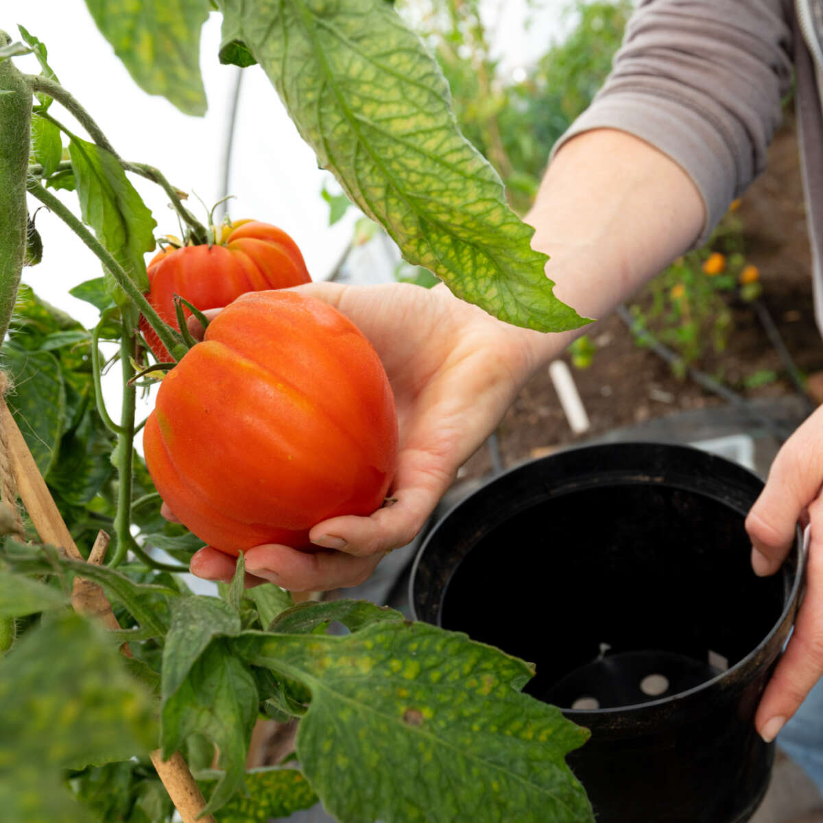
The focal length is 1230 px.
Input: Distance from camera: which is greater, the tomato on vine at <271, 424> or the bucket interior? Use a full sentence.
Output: Given the tomato on vine at <271, 424> and the bucket interior, the farther one from the lens is the bucket interior.
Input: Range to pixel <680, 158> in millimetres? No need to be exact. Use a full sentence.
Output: Looking through the camera, pixel <680, 158> is about 740 millimetres away.
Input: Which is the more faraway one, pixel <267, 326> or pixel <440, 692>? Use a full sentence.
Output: As for pixel <267, 326> and pixel <440, 692>, the farther away is pixel <267, 326>.
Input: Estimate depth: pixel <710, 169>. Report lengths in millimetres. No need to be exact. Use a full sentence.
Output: From the lens, pixel <710, 169> is about 753 millimetres away.
